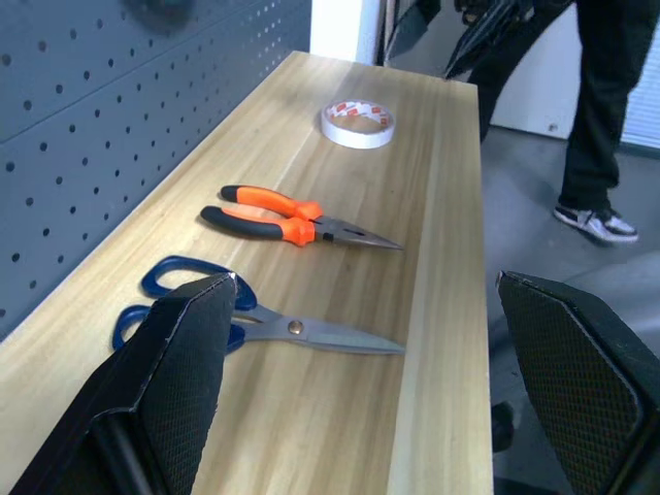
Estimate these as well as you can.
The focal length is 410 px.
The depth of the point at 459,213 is 360 mm.
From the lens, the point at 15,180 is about 235 mm away.
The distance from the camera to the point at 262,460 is 200 mm.
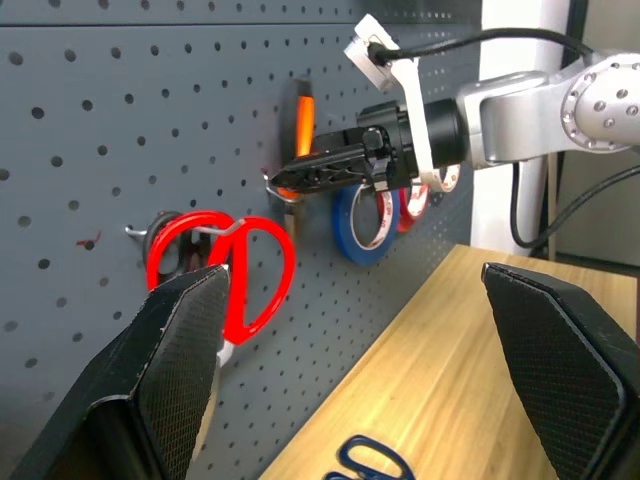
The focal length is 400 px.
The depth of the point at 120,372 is 62 mm.
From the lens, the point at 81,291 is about 232 mm away.
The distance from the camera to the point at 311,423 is 412 mm.
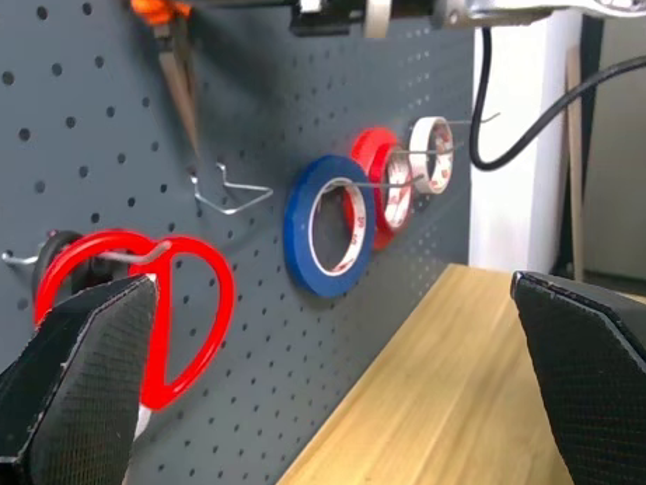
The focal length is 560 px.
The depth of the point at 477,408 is 504 mm.
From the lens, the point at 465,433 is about 477 mm away.
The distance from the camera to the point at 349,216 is 490 mm.
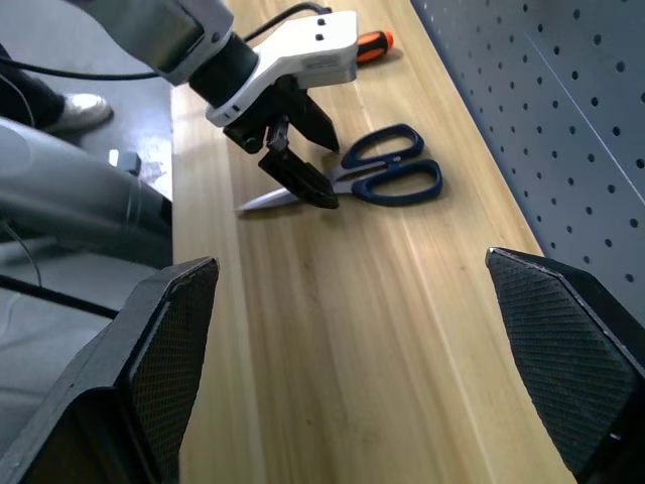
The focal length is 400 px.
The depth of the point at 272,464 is 248 mm.
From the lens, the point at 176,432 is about 73 mm away.
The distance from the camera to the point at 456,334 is 282 mm.
